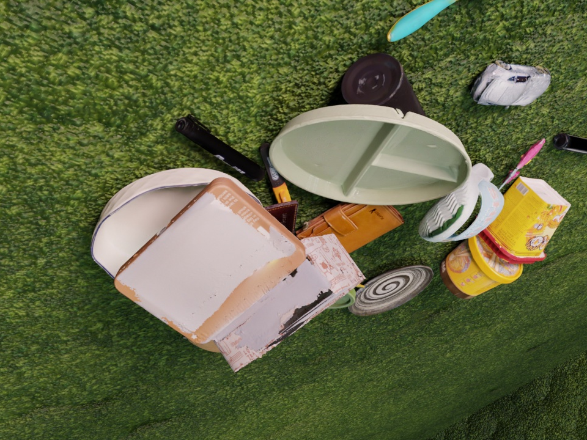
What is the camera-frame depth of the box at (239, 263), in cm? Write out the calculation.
Edge pixels: (115, 286), (362, 274)
Physical span parallel to the image plane ≈ 29.0 cm
Span in pixels = √((362 - 115)² + (286 - 274)²) = 247 px
Focal length ≈ 560 px
Distance = focal length · physical span / span in pixels = 560 · 29.0 / 247 = 65.7 cm
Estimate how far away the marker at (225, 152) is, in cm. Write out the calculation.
Edge pixels: (178, 119), (264, 176)
Physical span parallel to the image plane ≈ 11.5 cm
Span in pixels = √((264 - 178)² + (176 - 119)²) = 103 px
Distance = focal length · physical span / span in pixels = 560 · 11.5 / 103 = 62.5 cm
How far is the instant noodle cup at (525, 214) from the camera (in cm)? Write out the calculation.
Edge pixels: (545, 181), (499, 257)
Physical span parallel to the image plane ≈ 15.2 cm
Span in pixels = √((545 - 499)² + (257 - 181)²) = 89 px
Distance = focal length · physical span / span in pixels = 560 · 15.2 / 89 = 95.6 cm
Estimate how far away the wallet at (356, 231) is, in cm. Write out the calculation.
Edge pixels: (296, 233), (403, 220)
Physical span parallel to the image plane ≈ 15.5 cm
Span in pixels = √((403 - 296)² + (233 - 220)²) = 108 px
Distance = focal length · physical span / span in pixels = 560 · 15.5 / 108 = 80.4 cm
